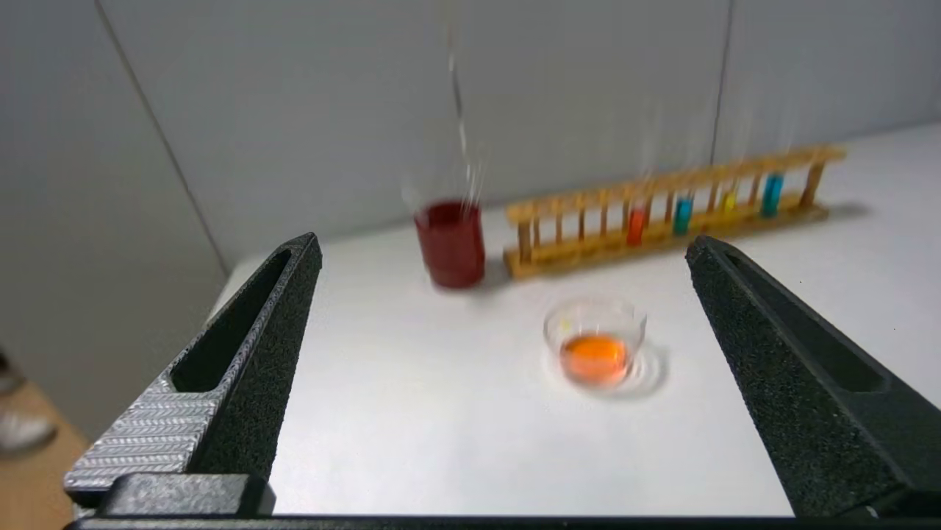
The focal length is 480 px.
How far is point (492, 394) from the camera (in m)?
0.42
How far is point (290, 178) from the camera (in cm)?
70.0
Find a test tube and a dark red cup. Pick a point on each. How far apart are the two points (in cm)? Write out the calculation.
Test tube: pixel (775, 179), depth ~ 56.4 cm
Dark red cup: pixel (459, 274), depth ~ 56.3 cm
Difference in the image plane ~ 39.6 cm
Depth difference = 56.4 - 56.3 = 0.1 cm
Straight-line distance = sqrt(difference in the image plane**2 + depth difference**2) = sqrt(39.6**2 + 0.1**2) = 39.6 cm
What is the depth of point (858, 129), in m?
0.78
